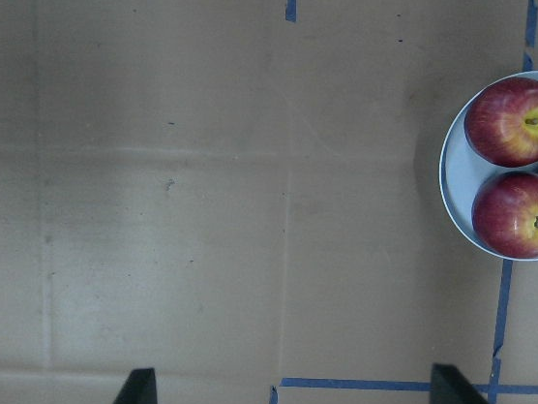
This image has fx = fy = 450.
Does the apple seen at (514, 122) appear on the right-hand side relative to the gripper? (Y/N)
Y

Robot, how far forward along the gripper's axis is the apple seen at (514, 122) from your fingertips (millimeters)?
around 233 millimetres

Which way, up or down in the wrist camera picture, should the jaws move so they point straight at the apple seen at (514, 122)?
up

